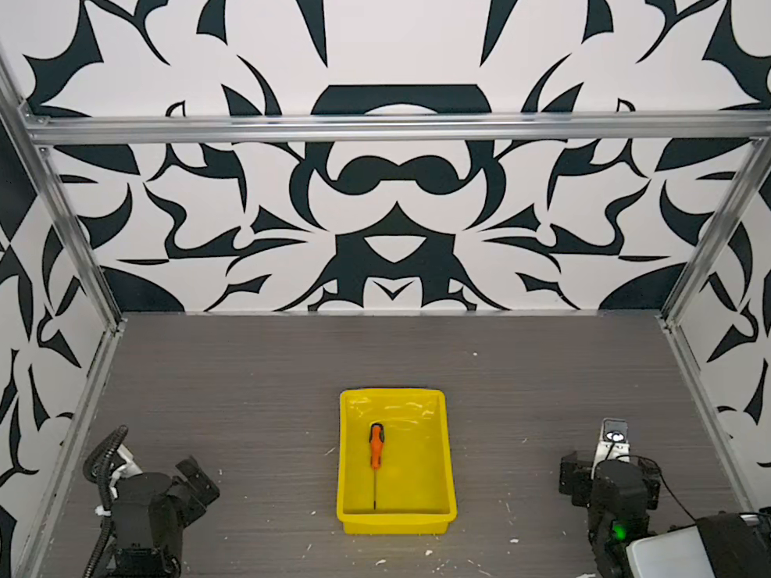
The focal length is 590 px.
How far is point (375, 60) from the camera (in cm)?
89.5
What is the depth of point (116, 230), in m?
1.118
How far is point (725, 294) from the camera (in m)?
1.116
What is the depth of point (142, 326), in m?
1.265
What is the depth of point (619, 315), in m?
1.248
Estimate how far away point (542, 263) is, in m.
1.192
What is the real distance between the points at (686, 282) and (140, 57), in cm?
106.8
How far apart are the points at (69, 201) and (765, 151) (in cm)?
119.7
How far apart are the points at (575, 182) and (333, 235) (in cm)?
45.3
